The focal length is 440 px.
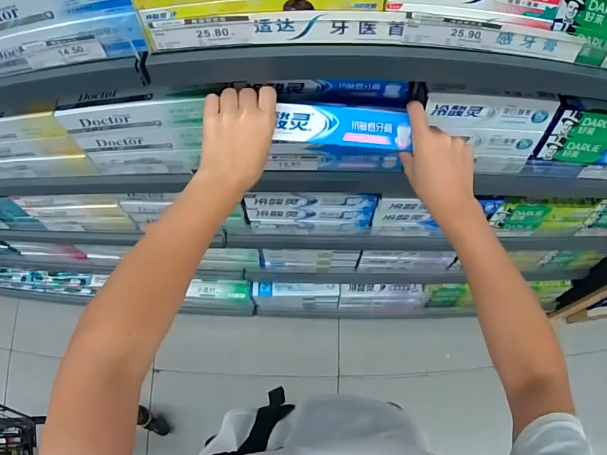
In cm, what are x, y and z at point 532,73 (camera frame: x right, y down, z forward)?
(29.8, -19.0, 48.0)

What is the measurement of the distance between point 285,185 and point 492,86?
36.0 cm

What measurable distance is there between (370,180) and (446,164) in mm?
249

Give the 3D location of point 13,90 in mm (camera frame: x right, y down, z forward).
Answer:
(-406, -196, 499)

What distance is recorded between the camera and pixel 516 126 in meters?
0.536

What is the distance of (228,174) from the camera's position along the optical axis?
0.429 meters

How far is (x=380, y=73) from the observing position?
1.561ft

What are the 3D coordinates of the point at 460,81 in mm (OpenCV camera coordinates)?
(191, -170, 478)

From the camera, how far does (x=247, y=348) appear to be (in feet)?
4.598

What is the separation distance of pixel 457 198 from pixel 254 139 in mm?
218

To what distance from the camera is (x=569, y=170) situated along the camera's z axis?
621 millimetres

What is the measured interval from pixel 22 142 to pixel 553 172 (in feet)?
2.746

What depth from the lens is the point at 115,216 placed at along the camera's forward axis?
2.748ft

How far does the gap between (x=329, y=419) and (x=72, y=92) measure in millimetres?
524

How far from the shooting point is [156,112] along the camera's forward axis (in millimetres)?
509

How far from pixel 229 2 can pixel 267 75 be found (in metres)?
0.125

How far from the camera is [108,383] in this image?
10.86 inches

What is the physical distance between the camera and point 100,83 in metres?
0.502
